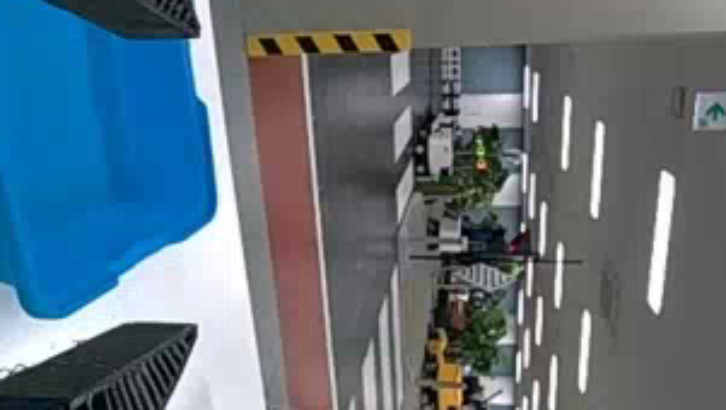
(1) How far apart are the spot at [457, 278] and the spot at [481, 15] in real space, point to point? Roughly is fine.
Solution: about 10.2 m
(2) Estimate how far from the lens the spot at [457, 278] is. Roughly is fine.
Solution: about 11.9 m
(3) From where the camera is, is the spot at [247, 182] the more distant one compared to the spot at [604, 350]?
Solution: no
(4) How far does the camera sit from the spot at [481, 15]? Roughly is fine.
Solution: about 2.2 m
